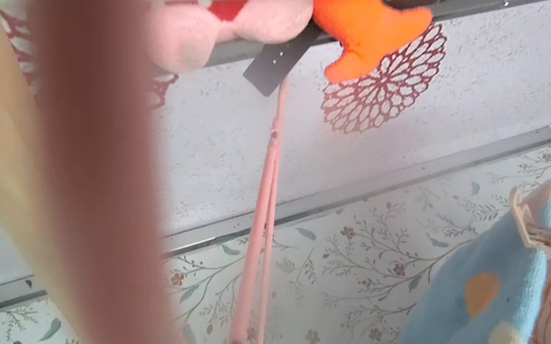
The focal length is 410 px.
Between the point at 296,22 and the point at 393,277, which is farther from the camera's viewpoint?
the point at 393,277

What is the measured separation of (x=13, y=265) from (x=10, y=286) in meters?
0.025

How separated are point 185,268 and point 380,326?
0.241 meters

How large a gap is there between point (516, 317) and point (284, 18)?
228 mm

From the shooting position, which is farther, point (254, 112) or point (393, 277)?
point (393, 277)

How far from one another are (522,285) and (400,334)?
9.22 inches

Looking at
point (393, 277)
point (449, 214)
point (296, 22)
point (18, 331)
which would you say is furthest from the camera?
point (449, 214)

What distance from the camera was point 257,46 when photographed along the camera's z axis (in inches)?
9.56

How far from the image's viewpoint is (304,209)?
23.53 inches

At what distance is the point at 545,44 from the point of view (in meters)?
0.599

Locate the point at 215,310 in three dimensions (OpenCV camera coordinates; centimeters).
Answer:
(-7.4, 15.1, 48.9)

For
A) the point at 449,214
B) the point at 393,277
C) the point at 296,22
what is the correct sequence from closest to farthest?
the point at 296,22
the point at 393,277
the point at 449,214

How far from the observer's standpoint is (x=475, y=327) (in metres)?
0.330

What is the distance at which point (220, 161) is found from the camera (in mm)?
494

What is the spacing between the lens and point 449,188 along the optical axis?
639 mm

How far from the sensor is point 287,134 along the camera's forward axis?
0.522 m

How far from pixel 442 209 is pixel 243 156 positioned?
307mm

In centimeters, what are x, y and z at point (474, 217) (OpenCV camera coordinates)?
(27.7, 5.7, 61.3)

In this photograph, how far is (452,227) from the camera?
600 mm

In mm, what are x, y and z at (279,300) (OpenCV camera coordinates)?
(1, 143, 507)

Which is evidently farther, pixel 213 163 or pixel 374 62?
pixel 213 163

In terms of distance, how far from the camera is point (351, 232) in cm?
57.6

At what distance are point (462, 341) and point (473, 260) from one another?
0.065m
